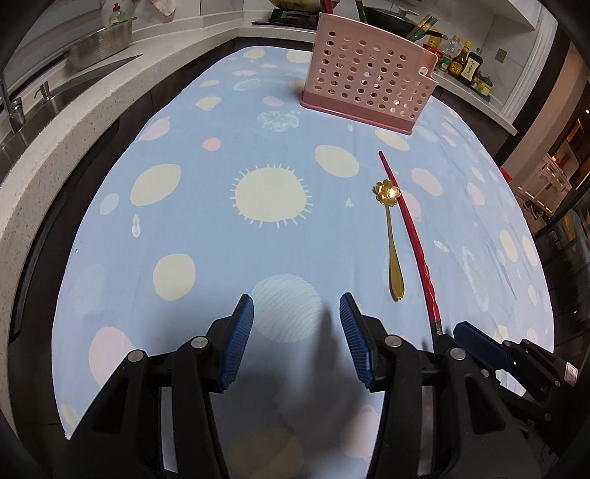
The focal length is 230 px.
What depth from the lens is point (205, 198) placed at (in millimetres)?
175

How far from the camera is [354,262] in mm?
168

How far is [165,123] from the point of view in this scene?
8.42 inches

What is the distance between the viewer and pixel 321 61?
8.81 inches

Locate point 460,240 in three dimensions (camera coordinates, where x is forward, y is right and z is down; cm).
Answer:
(20.3, 18.2, 0.1)

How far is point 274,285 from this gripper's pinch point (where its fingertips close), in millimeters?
24

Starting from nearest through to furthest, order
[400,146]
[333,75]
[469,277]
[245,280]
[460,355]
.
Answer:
[460,355]
[245,280]
[469,277]
[333,75]
[400,146]

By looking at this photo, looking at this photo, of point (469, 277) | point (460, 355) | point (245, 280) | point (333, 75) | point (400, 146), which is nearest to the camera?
point (460, 355)

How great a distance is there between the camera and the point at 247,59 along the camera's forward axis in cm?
38.3

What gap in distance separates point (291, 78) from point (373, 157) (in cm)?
23.2

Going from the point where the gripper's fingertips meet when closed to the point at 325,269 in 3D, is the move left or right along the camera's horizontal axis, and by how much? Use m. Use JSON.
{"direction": "right", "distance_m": 0.021}

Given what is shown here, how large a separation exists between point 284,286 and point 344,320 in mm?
50

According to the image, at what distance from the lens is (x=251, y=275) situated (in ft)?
0.493

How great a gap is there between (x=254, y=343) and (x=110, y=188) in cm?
19.8

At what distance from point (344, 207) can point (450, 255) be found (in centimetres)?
12.0

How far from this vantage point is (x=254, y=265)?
6.07 inches

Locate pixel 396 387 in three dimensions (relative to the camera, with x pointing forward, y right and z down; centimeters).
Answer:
(5.3, 3.1, 4.5)

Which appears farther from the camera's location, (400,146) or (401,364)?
(400,146)

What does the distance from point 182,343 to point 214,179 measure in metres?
0.136

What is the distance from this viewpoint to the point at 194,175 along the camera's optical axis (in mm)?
185

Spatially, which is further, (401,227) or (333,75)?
(333,75)

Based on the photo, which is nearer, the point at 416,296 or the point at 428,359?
the point at 428,359

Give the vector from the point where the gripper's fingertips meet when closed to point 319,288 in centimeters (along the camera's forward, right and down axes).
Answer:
(2.3, 1.7, -0.1)

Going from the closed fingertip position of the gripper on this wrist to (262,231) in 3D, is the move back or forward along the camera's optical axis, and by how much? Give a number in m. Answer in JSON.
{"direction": "forward", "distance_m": 0.038}

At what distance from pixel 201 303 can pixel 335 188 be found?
0.493ft

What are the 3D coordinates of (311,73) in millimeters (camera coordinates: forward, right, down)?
(243, 22, -221)

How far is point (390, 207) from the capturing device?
20.5 cm
